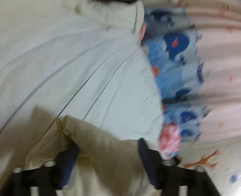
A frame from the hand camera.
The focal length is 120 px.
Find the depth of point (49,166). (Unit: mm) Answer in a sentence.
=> Along the camera's viewing axis, point (49,166) is 56 millimetres out.
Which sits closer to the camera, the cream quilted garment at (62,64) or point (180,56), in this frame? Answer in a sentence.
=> Comparing the cream quilted garment at (62,64) and point (180,56), the smaller distance from the camera belongs to the cream quilted garment at (62,64).
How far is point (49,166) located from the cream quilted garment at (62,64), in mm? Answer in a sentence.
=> The straight-line distance between point (49,166) and the cream quilted garment at (62,64) is 145 millimetres.
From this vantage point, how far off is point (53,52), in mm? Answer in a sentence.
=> The picture puts point (53,52) at a depth of 141 millimetres.
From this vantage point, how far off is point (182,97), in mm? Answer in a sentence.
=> From where the picture was taken, point (182,97) is about 1107 millimetres away.
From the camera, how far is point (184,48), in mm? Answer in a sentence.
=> Along the camera's viewing axis, point (184,48) is 795 millimetres out.
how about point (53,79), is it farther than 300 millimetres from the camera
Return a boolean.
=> false
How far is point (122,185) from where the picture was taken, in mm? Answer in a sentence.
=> The scene depth at point (122,185) is 80 millimetres.
